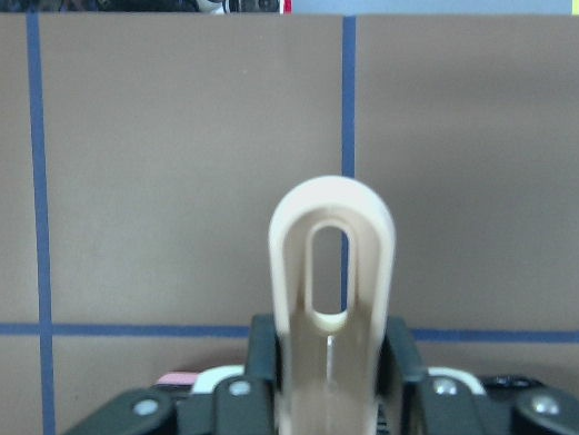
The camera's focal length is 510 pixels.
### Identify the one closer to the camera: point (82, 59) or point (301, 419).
point (301, 419)

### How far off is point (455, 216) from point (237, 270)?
around 6.6 inches

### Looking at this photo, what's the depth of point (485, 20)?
around 14.9 inches

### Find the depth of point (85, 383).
around 15.8 inches

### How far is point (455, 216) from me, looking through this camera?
around 15.2 inches

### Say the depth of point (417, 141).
around 15.1 inches

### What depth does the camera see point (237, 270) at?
around 15.3 inches

